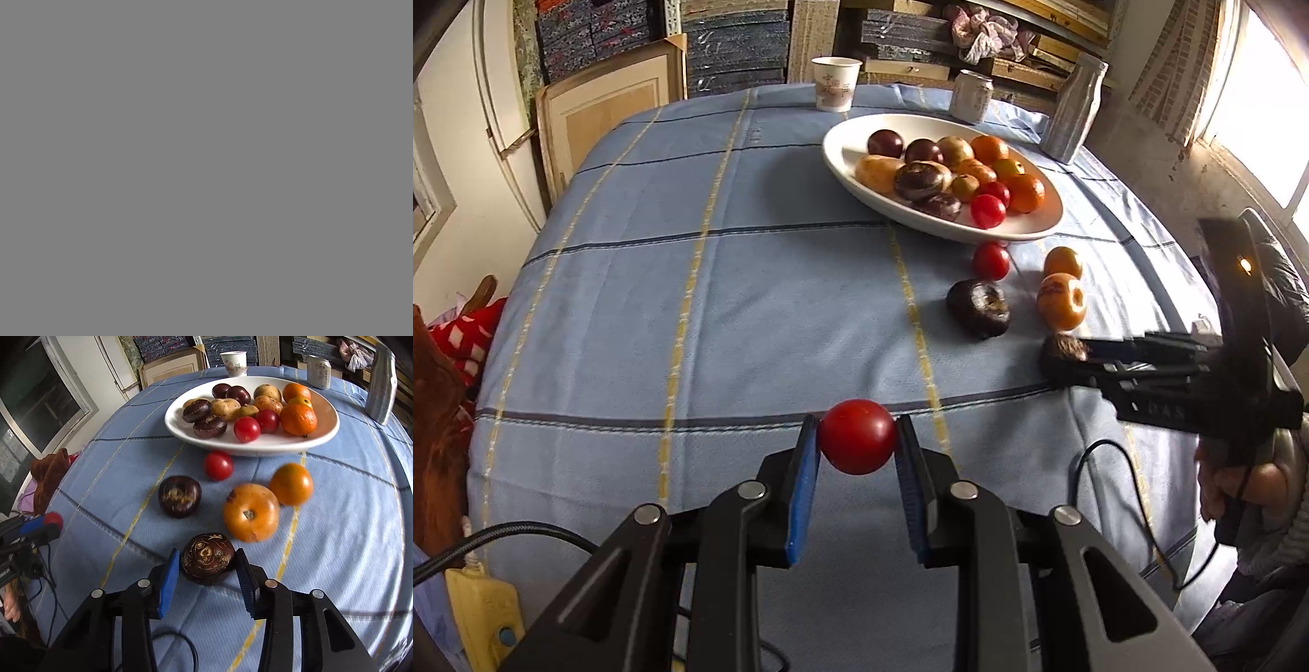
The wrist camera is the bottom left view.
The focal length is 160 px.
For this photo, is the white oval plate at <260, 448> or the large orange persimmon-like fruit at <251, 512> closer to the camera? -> large orange persimmon-like fruit
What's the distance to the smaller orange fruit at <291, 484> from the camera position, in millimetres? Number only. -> 113
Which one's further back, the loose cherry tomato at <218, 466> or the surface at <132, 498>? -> surface at <132, 498>
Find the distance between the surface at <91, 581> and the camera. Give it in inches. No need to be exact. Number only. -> 6
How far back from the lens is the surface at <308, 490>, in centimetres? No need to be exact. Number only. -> 11
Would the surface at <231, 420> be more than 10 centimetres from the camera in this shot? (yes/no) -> yes
